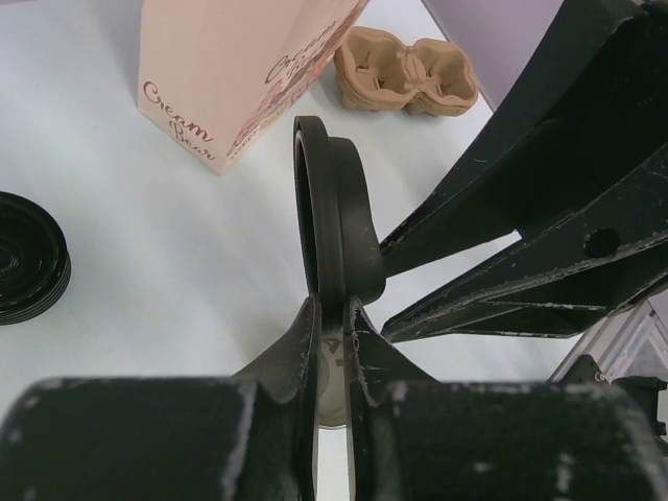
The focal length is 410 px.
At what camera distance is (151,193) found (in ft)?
1.359

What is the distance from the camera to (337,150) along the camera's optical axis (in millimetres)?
154

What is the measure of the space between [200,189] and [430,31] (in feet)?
1.588

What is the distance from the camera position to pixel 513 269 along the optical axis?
0.133 metres

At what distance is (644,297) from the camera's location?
5.94 inches

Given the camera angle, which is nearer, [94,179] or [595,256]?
[595,256]

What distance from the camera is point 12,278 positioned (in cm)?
29.5

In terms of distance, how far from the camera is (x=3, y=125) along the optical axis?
374mm

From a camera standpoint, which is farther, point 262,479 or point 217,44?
point 217,44

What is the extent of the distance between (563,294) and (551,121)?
63 mm

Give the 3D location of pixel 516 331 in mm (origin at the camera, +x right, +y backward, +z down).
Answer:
(74, -168, 32)

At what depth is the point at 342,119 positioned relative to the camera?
543mm

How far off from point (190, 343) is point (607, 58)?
38.2 cm

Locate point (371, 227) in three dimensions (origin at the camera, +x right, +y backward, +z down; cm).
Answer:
(1.2, -14.6, -1.0)

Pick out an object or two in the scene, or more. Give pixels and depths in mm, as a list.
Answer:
- pink paper bag [240, 72]: 304 mm
- cardboard cup carrier [406, 75]: 530 mm

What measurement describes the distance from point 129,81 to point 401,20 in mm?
433

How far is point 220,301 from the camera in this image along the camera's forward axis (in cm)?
41.6

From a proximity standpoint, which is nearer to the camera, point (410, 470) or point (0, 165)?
point (410, 470)
